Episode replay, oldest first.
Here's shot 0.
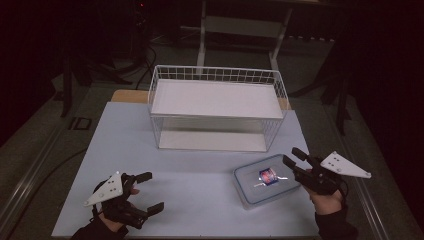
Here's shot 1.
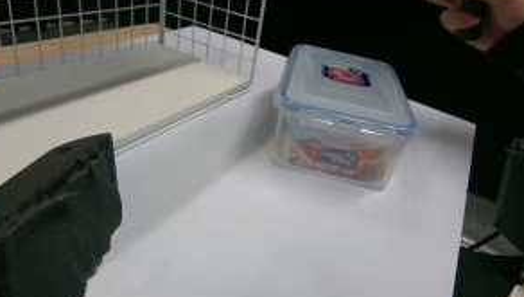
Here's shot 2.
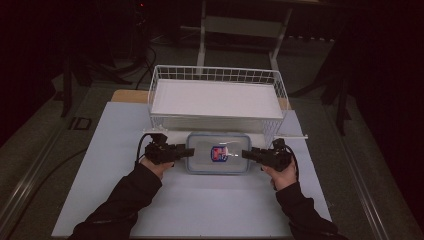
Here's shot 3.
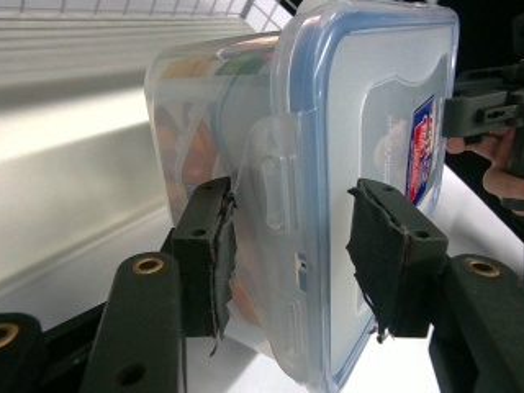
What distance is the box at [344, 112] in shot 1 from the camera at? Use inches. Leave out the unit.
12.7
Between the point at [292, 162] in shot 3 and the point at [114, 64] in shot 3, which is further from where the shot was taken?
point at [114, 64] in shot 3
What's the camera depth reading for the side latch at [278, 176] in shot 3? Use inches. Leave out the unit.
3.7
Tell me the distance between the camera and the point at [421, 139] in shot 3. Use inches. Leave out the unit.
8.1
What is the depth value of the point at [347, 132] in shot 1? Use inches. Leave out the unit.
12.7
